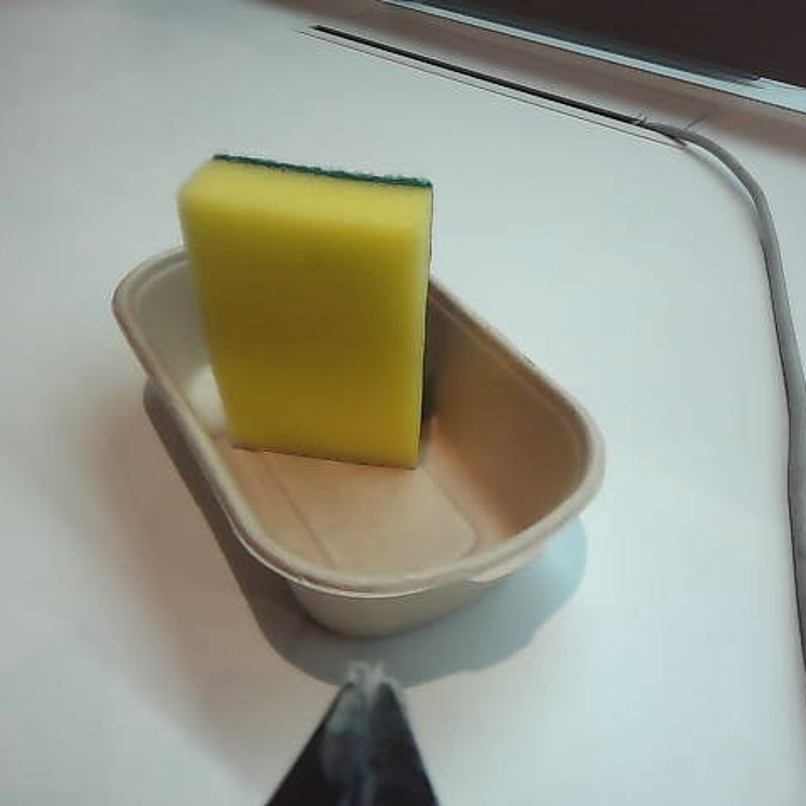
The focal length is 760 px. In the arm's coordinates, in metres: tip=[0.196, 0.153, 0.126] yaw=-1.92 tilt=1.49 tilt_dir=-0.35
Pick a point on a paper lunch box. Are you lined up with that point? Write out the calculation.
Paper lunch box: at (534, 487)
Going straight down, the gripper lands: below the picture
Error right in the picture: about 0.042 m
Error up in the picture: about 0.135 m
Picture right, in the arm's axes = (cos(yaw), sin(yaw)) = (cos(-1.92), sin(-1.92)) = (-0.342, -0.940)
Picture up, in the arm's axes = (-sin(yaw), cos(yaw)) = (0.940, -0.342)
Move = error right * picture right + error up * picture up = 0.042 * (-0.342, -0.940) + 0.135 * (0.940, -0.342) = (0.113, -0.086) m
New position = tip + move = (0.196, 0.153) + (0.113, -0.086) = (0.309, 0.067) m
Length of the move = sqrt(0.113^2 + (-0.086)^2) = 0.142 m
Lined up (within 0.02 m)? 0.142 >= 0.02, so no
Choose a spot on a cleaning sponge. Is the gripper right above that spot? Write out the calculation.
Cleaning sponge: at (316, 309)
Going straight down, the gripper lands: below the picture
Error right in the picture: about -0.029 m
Error up in the picture: about 0.146 m
Picture right, in the arm's axes = (cos(yaw), sin(yaw)) = (cos(-1.92), sin(-1.92)) = (-0.342, -0.940)
Picture up, in the arm's axes = (-sin(yaw), cos(yaw)) = (0.940, -0.342)
Move = error right * picture right + error up * picture up = -0.029 * (-0.342, -0.940) + 0.146 * (0.940, -0.342) = (0.147, -0.023) m
New position = tip + move = (0.196, 0.153) + (0.147, -0.023) = (0.343, 0.130) m
Length of the move = sqrt(0.147^2 + (-0.023)^2) = 0.149 m
Lined up (within 0.02 m)? 0.149 >= 0.02, so no
